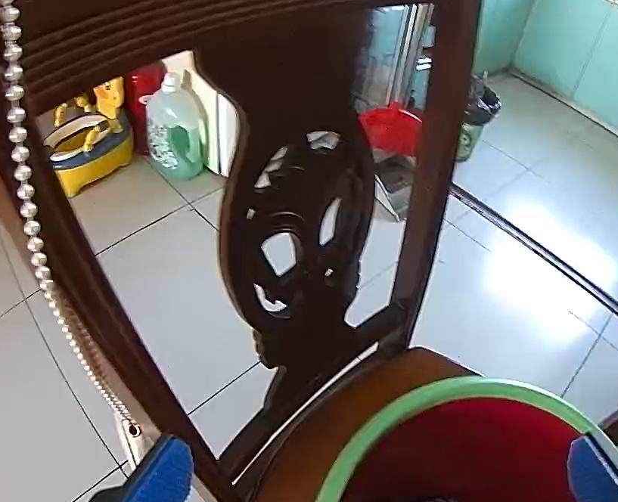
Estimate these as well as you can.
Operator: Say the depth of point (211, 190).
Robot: 149cm
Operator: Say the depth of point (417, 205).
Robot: 49cm
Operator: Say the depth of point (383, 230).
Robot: 141cm
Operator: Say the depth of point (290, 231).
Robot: 35cm
